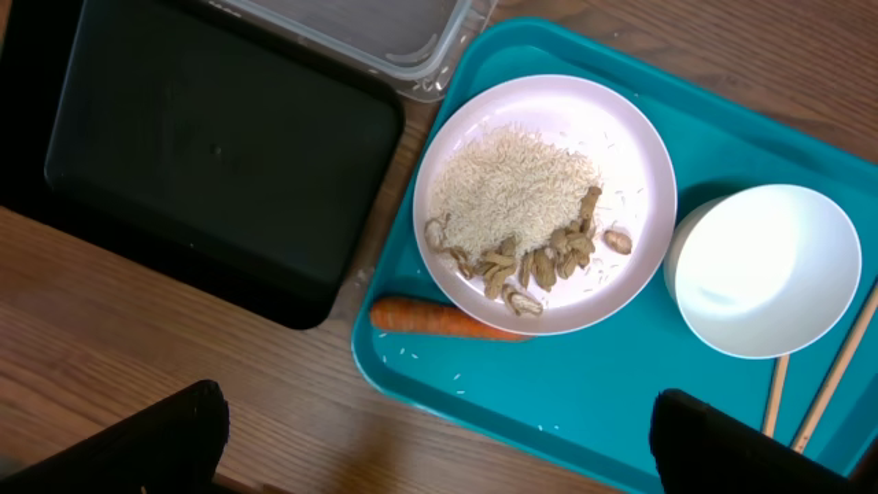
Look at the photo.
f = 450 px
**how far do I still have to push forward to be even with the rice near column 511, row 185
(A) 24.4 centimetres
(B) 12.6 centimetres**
A

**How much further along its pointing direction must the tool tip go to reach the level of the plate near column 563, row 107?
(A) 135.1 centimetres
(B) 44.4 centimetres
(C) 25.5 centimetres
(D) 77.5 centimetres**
C

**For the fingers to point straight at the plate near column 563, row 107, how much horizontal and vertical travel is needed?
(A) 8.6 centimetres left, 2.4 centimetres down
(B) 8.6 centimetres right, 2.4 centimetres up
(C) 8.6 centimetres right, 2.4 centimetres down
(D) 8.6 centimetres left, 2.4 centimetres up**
B

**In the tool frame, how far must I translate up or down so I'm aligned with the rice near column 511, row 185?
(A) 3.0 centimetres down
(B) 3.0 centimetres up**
A

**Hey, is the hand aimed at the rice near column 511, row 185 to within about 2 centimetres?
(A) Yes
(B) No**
B

